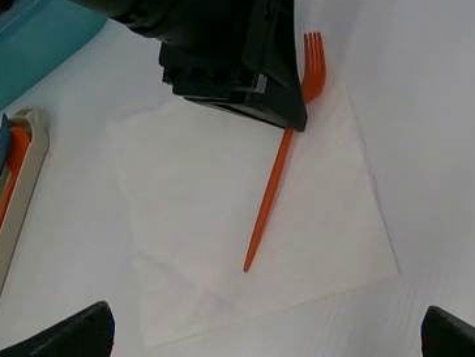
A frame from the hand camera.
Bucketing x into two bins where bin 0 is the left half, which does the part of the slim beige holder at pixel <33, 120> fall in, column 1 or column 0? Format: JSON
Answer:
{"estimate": "column 0"}
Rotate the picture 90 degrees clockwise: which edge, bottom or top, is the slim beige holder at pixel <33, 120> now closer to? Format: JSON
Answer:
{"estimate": "top"}
